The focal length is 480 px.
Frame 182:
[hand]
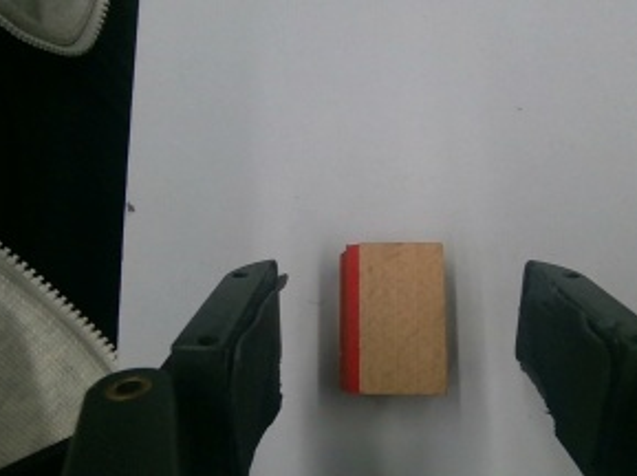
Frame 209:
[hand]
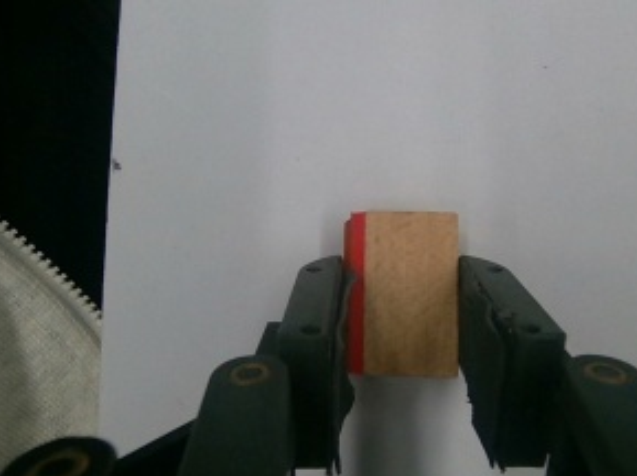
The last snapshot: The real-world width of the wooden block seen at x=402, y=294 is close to 20 mm.
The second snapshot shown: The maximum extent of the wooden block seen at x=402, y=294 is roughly 30 mm.
